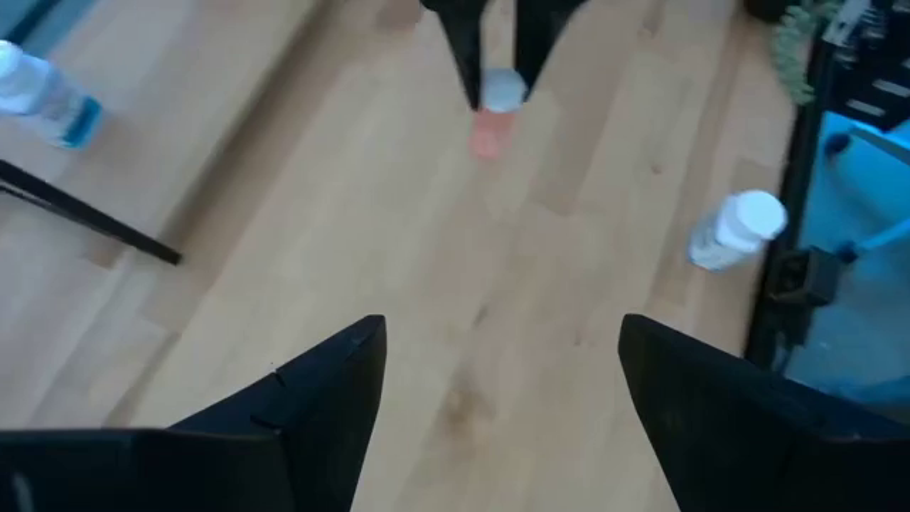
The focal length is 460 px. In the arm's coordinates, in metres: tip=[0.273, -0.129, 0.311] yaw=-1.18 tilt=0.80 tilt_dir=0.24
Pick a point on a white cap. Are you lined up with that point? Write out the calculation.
White cap: pixel (504, 83)
Going straight down, the gripper lands at: (418, 440)
Error right in the image ~ 0.028 m
Error up in the image ~ 0.172 m
Image right, in the arm's axes = (cos(yaw), sin(yaw)) = (cos(-1.18), sin(-1.18)) = (0.381, -0.925)
Image up, in the arm's axes = (-sin(yaw), cos(yaw)) = (0.925, 0.381)
Move = error right * image right + error up * image up = 0.028 * (0.381, -0.925) + 0.172 * (0.925, 0.381) = (0.170, 0.040) m
Goal = tip + move = (0.273, -0.129) + (0.170, 0.040) = (0.443, -0.089) m
Length of the move = sqrt(0.170**2 + 0.040**2) = 0.175 m
Lined up (within 0.02 m)? 0.175 >= 0.02, so no
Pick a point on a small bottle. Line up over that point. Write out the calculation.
Small bottle: pixel (43, 98)
Going straight down, the gripper lands at: (418, 440)
Error right in the image ~ -0.313 m
Error up in the image ~ 0.244 m
Image right, in the arm's axes = (cos(yaw), sin(yaw)) = (cos(-1.18), sin(-1.18)) = (0.381, -0.925)
Image up, in the arm's axes = (-sin(yaw), cos(yaw)) = (0.925, 0.381)
Move = error right * image right + error up * image up = -0.313 * (0.381, -0.925) + 0.244 * (0.925, 0.381) = (0.106, 0.382) m
Goal = tip + move = (0.273, -0.129) + (0.106, 0.382) = (0.379, 0.253) m
Length of the move = sqrt(0.106**2 + 0.382**2) = 0.396 m
Lined up before moving (within 0.02 m)? 0.396 >= 0.02, so no
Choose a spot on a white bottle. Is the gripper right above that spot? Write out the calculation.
White bottle: pixel (731, 235)
Going straight down, the gripper lands at: (418, 440)
Error right in the image ~ 0.254 m
Error up in the image ~ 0.156 m
Image right, in the arm's axes = (cos(yaw), sin(yaw)) = (cos(-1.18), sin(-1.18)) = (0.381, -0.925)
Image up, in the arm's axes = (-sin(yaw), cos(yaw)) = (0.925, 0.381)
Move = error right * image right + error up * image up = 0.254 * (0.381, -0.925) + 0.156 * (0.925, 0.381) = (0.241, -0.176) m
Goal = tip + move = (0.273, -0.129) + (0.241, -0.176) = (0.514, -0.305) m
Length of the move = sqrt(0.241**2 + (-0.176)**2) = 0.298 m
Lined up (within 0.02 m)? 0.298 >= 0.02, so no
